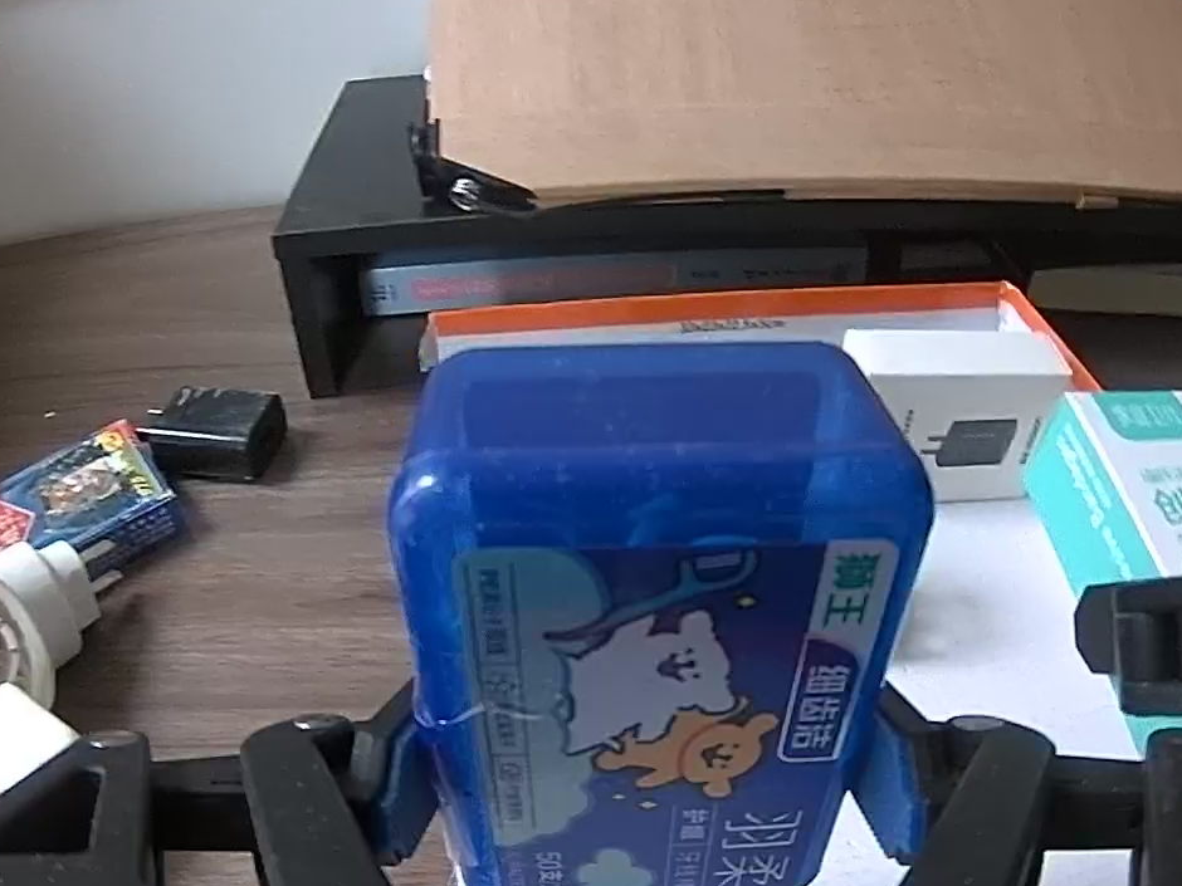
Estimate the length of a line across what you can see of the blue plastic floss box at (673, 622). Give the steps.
Real span ≈ 5.4 cm
Endpoints: (409, 630), (901, 616)
Apparent span = √((901 − 409)² + (630 − 616)²) = 492 px
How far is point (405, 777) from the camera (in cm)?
10.6
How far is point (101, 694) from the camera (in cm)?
25.6
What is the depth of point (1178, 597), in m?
0.11
